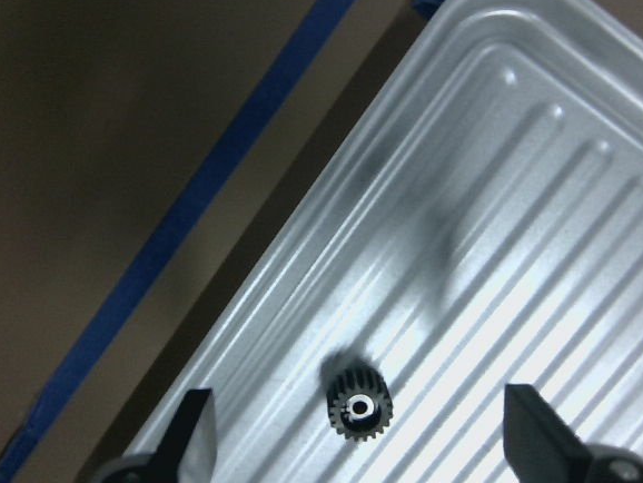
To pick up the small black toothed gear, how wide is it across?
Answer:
0.020 meters wide.
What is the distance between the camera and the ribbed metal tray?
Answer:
Roughly 0.169 meters.
